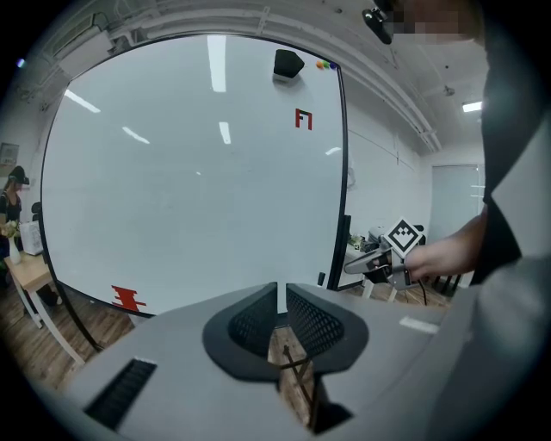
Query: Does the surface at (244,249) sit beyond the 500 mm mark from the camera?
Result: No.
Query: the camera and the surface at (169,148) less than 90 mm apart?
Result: No.
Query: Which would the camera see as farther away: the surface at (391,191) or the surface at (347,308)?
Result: The surface at (391,191).
